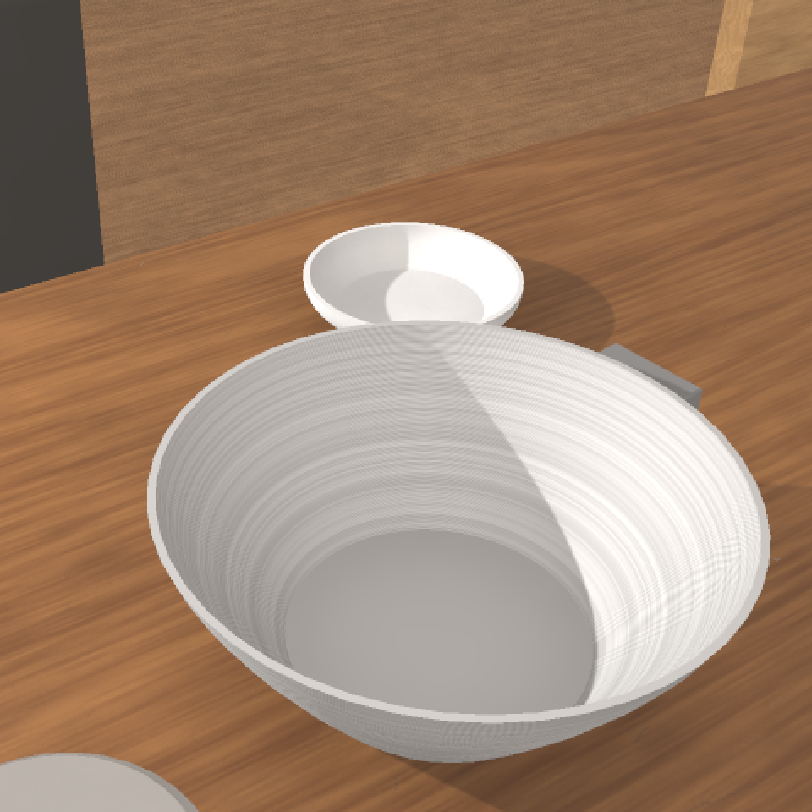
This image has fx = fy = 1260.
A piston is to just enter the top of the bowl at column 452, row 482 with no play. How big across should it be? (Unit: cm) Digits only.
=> 17
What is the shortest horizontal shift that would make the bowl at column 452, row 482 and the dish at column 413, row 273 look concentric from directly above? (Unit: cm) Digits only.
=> 20
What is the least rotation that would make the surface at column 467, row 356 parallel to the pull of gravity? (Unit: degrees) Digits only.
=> 26
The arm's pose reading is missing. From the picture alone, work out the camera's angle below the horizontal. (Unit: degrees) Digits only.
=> 36
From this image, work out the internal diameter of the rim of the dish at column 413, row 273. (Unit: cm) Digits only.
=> 9
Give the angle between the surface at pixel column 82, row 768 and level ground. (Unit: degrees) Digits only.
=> 0
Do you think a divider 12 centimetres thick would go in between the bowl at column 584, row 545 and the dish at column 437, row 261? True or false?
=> False.
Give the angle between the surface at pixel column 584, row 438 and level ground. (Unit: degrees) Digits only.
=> 59
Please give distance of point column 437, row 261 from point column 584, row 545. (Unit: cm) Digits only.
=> 21
